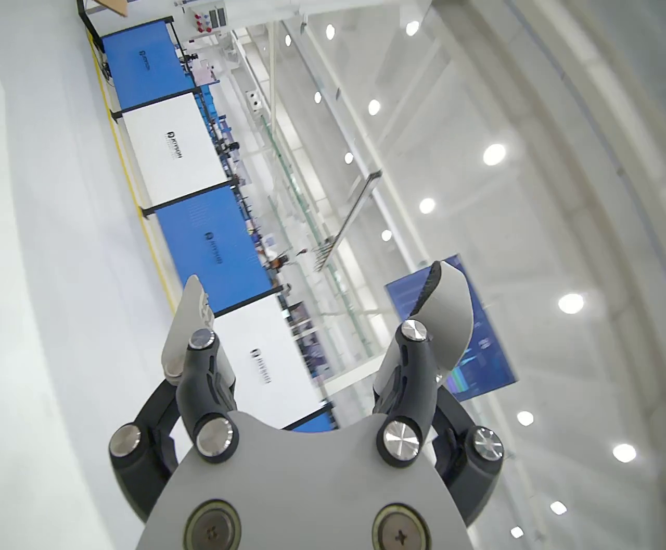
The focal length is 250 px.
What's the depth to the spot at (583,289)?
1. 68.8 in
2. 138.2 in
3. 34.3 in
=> 2.
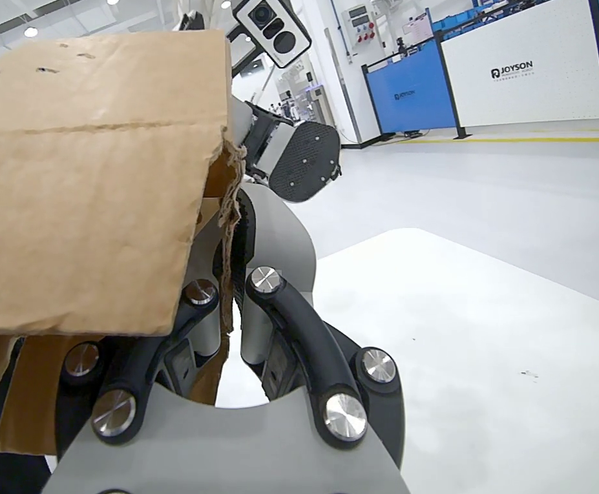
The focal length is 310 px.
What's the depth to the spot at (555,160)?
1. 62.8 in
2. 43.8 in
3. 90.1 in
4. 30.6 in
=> 3.
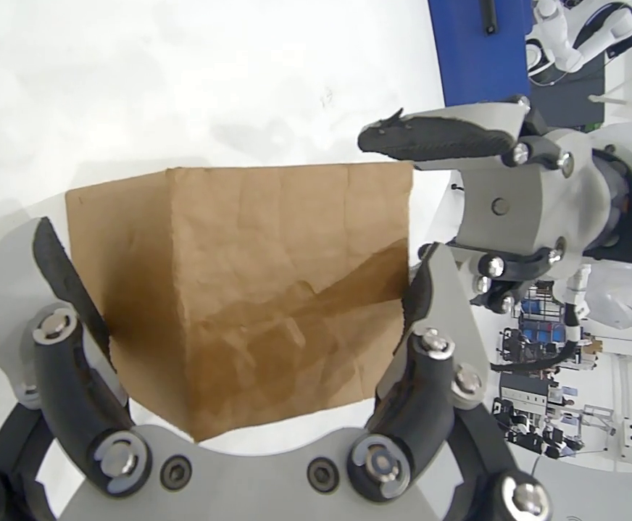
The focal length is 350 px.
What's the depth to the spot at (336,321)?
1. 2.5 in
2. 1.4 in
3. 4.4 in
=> 3.
